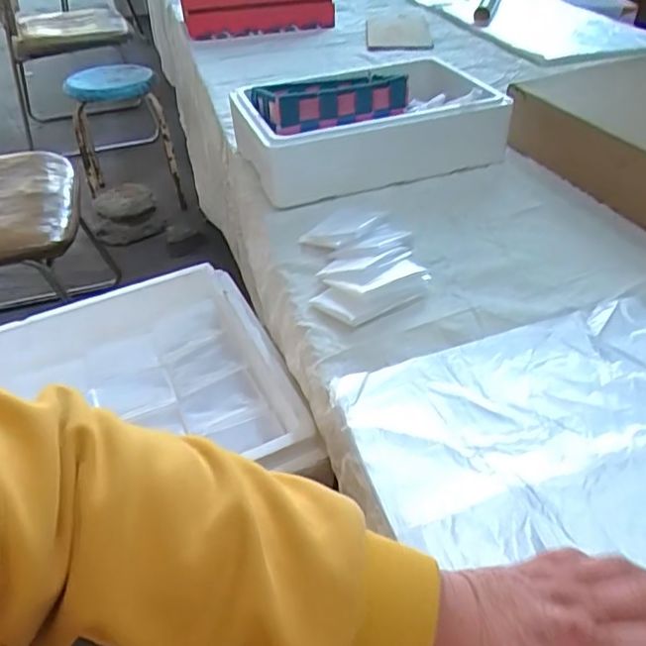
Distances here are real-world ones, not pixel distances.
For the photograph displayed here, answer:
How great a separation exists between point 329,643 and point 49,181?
117.1cm

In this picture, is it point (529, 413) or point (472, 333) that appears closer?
point (529, 413)

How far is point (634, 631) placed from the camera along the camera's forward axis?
270 mm

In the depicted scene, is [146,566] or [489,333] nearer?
[146,566]

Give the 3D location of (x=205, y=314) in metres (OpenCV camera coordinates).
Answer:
(-0.148, -0.011, 0.731)

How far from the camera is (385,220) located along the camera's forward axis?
64.1cm

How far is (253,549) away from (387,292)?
0.316 m

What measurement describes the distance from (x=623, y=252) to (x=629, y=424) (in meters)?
0.234

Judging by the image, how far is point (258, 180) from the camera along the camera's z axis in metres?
0.746

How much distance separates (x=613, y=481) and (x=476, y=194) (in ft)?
1.304

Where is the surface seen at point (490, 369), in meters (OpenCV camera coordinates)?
(0.140, 0.038, 0.481)

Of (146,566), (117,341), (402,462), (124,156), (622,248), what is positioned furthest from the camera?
(124,156)

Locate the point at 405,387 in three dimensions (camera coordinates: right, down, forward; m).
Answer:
(0.067, 0.053, 0.471)

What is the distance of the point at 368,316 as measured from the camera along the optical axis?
1.754 ft

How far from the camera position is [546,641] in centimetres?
27.4

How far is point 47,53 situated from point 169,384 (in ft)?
5.679

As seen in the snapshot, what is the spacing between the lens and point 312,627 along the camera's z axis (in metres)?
0.260

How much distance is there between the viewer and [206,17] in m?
1.200

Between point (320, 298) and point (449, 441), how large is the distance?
19.9cm

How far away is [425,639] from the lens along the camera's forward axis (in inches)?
11.01

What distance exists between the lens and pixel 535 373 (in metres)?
0.475

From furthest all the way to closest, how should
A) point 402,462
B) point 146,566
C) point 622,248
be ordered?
point 622,248
point 402,462
point 146,566

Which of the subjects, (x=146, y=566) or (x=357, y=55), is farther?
(x=357, y=55)
